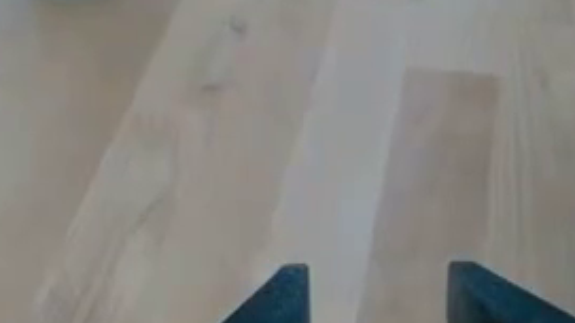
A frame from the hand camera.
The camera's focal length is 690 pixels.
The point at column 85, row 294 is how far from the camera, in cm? 29.7
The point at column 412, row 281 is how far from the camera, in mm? 284
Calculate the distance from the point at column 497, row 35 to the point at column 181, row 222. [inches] 7.6
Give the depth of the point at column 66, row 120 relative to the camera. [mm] 357
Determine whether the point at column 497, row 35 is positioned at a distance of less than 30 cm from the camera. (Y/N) N
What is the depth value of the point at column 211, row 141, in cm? 34.0
